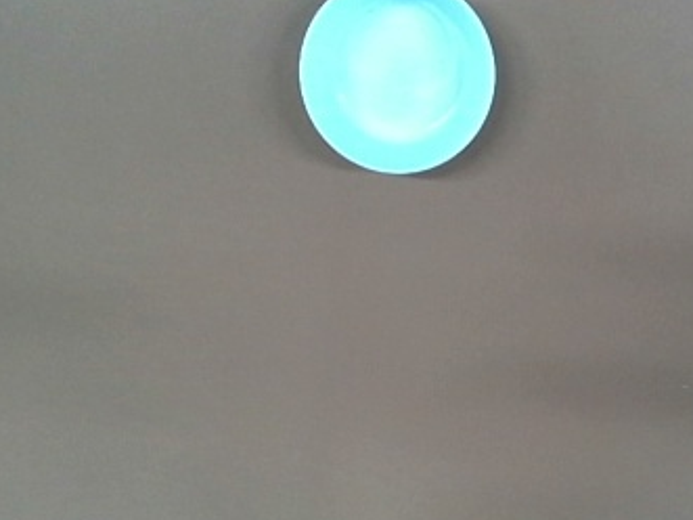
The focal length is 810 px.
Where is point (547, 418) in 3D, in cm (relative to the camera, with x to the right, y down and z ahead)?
(15.3, 12.1, 60.1)

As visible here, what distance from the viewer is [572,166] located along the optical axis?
1.794 ft

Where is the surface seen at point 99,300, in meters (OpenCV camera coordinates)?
(-0.177, 0.030, 0.614)

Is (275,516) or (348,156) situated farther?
(275,516)

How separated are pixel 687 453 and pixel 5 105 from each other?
0.553 meters

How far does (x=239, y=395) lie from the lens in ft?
2.048

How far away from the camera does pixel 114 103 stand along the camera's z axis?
22.50 inches

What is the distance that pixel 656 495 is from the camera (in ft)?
2.004

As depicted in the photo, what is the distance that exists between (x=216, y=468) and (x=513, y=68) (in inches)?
14.80

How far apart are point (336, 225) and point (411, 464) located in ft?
0.648

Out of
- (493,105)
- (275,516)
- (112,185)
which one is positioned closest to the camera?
(493,105)

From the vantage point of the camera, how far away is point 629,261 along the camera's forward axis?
560mm

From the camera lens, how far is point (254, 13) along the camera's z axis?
54.4cm

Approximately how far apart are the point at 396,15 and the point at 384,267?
171 mm

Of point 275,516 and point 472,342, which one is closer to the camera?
point 472,342

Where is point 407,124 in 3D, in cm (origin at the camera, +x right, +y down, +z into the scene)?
(4.2, -9.1, 55.1)

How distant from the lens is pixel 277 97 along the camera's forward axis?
55.8 centimetres

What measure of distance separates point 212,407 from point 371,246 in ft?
0.583

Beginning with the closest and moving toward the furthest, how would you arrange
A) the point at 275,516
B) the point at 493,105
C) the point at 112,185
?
the point at 493,105 < the point at 112,185 < the point at 275,516

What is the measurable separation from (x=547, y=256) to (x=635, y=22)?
0.550ft

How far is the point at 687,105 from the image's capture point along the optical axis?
52.6 cm

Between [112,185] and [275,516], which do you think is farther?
[275,516]

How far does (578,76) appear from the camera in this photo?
0.530 m
